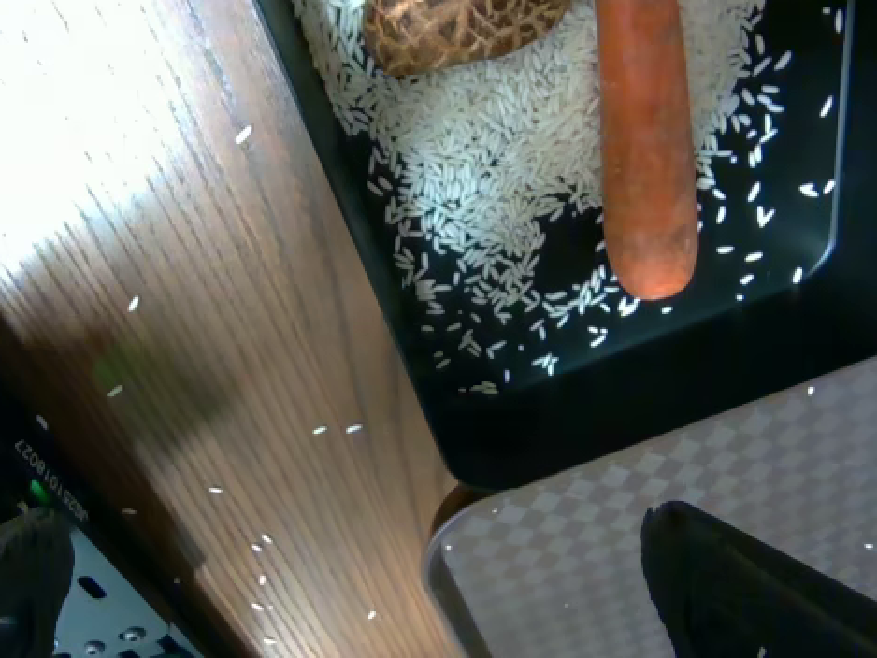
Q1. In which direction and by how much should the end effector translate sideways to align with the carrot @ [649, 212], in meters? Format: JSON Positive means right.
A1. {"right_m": 0.092}

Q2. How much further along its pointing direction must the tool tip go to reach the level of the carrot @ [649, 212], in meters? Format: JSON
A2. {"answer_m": 0.115}

